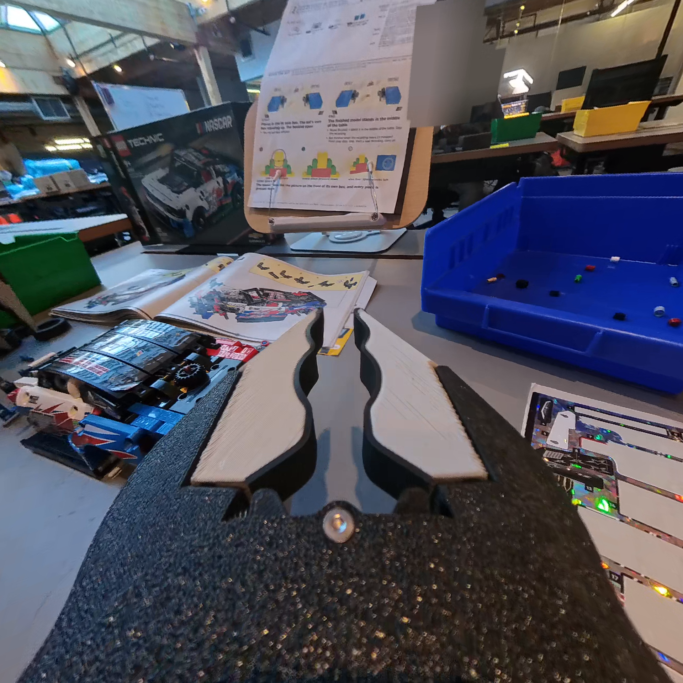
Prompt: For the car at (x=122, y=388) and pixel (x=507, y=114), which is farther from the camera?
Response: Pixel (x=507, y=114)

Prompt: Say the depth of pixel (x=374, y=337).
Response: 4.4 inches

Prompt: How far would I have to move to get from the green bin at (x=44, y=269) to pixel (x=374, y=337) in a straight line?
Response: 26.4 inches

Prompt: How far is the sticker sheet at (x=609, y=462) to pixel (x=638, y=659)?
Response: 7.1 inches

